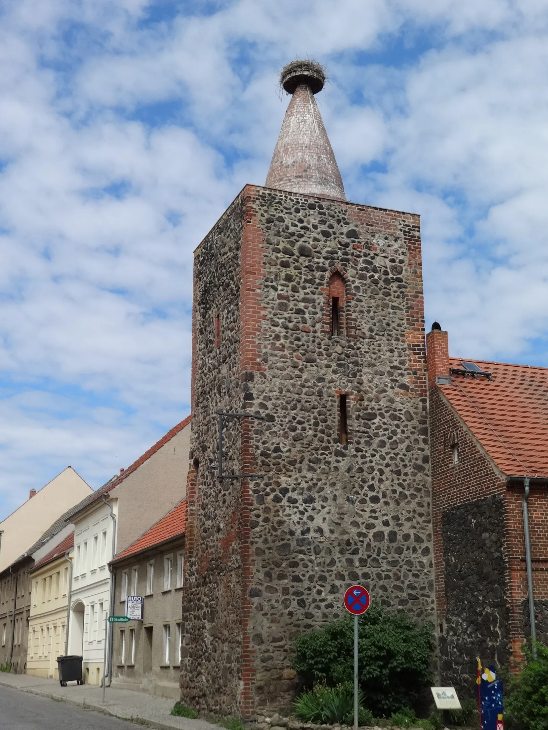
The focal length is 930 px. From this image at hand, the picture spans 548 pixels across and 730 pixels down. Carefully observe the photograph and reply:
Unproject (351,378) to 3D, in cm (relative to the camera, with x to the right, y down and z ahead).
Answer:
(175, 30, 2097)

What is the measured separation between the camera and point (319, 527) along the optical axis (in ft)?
64.5

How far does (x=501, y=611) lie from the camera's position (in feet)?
56.8

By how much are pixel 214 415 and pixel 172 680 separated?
907 centimetres

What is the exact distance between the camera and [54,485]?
188 ft

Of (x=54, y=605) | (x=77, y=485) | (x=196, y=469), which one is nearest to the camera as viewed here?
(x=196, y=469)

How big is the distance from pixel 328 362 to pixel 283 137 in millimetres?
6638

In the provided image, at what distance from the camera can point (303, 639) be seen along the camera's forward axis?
18533 millimetres

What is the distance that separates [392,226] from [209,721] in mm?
11899

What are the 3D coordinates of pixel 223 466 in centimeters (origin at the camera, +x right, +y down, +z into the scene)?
(-113, 225, 2070)

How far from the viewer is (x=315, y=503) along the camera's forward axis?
779 inches

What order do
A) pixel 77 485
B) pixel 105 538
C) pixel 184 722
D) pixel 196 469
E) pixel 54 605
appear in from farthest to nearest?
pixel 77 485 > pixel 54 605 > pixel 105 538 > pixel 196 469 > pixel 184 722

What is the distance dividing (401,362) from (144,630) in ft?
45.2

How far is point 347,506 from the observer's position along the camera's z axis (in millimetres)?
20058

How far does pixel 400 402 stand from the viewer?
21.2 metres

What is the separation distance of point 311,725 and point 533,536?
17.7ft

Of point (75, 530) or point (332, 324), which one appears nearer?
point (332, 324)

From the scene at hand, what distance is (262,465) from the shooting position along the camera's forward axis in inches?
771

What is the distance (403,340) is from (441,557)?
16.5 ft

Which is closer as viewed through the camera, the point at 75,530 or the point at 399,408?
the point at 399,408

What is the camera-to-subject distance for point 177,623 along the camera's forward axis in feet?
87.8

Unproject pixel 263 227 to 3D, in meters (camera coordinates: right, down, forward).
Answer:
(-0.23, -3.10, 20.96)

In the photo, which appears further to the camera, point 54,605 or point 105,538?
point 54,605
